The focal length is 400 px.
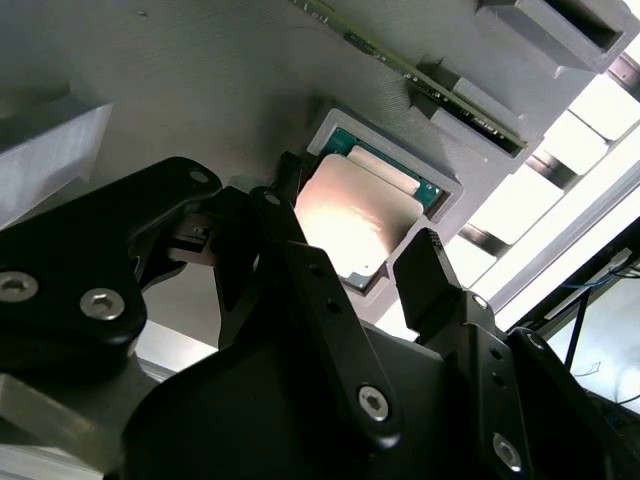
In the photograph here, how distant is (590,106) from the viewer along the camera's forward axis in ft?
0.482

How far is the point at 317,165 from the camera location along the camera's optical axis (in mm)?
138

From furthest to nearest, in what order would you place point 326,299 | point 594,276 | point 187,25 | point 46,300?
point 594,276, point 187,25, point 326,299, point 46,300

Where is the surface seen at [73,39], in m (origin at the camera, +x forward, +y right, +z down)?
(0.130, -0.081, -0.066)

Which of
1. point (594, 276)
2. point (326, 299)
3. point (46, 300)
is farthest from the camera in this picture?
point (594, 276)

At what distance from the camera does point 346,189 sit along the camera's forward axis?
14.0cm

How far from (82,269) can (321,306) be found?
4.4cm

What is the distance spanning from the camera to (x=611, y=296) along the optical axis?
1.091 metres

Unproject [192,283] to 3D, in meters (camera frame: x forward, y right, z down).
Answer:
(0.181, -0.058, 0.021)

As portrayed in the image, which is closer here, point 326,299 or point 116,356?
point 116,356

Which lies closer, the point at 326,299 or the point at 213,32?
the point at 326,299

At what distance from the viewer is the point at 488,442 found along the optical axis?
0.220 feet

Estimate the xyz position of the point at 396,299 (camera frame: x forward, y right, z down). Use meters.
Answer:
(0.186, 0.036, 0.029)

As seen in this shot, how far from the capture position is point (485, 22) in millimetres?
126

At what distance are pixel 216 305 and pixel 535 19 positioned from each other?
16.3cm

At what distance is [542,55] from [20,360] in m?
0.158

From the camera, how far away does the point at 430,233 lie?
14.5cm

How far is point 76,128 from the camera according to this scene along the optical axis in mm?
129

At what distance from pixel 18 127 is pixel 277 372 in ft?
0.330

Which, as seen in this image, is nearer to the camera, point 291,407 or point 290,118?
point 291,407

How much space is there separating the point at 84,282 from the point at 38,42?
111 millimetres

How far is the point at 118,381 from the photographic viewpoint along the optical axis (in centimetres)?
6.4

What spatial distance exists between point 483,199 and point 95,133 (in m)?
0.150
